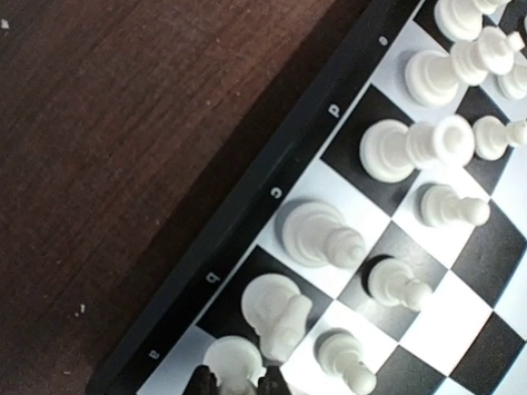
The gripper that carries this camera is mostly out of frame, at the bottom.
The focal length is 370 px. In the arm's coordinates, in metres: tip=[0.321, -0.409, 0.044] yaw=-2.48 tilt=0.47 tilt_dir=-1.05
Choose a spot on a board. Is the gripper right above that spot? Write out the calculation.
Board: pixel (474, 369)
Where the gripper would land: (237, 383)
Gap right in the image ≈ 0.098 m
Gap up in the image ≈ -0.019 m (measured parallel to the ground, though from here the point appears above the landing spot)
Image right, in the arm's axes = (cos(yaw), sin(yaw)) = (cos(-2.48), sin(-2.48)) = (-0.789, -0.614)
Image up, in the arm's axes = (-sin(yaw), cos(yaw)) = (0.614, -0.789)
Move = gap right * image right + gap up * image up = 0.098 * (-0.789, -0.614) + (-0.019) * (0.614, -0.789) = (-0.089, -0.045) m
New position = tip + move = (0.321, -0.409) + (-0.089, -0.045) = (0.232, -0.454) m
Distance to move = sqrt((-0.089)^2 + (-0.045)^2) = 0.100 m
Lined up (within 0.02 m)? 0.100 >= 0.02, so no
